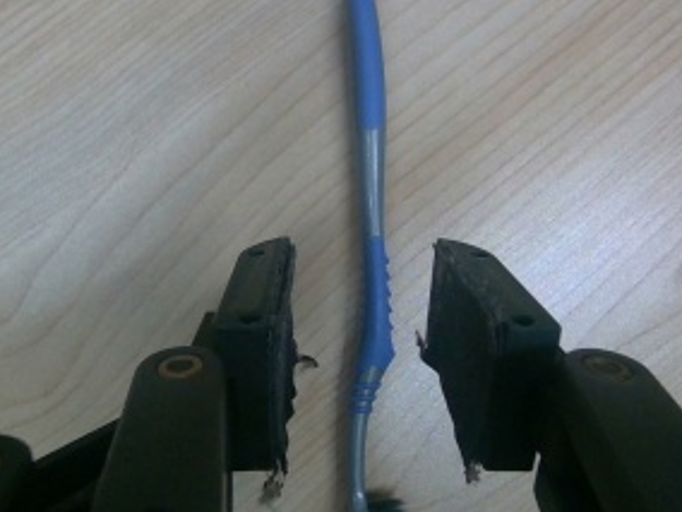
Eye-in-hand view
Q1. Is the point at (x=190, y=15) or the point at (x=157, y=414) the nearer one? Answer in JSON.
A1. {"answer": "point at (x=157, y=414)"}

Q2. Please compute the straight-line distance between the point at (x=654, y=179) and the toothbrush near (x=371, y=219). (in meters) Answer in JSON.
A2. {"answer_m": 0.091}

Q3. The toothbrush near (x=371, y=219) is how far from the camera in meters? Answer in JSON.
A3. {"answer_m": 0.155}

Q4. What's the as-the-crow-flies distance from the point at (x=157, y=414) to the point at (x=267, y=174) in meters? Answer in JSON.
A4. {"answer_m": 0.105}

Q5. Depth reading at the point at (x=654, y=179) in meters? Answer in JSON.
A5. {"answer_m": 0.168}

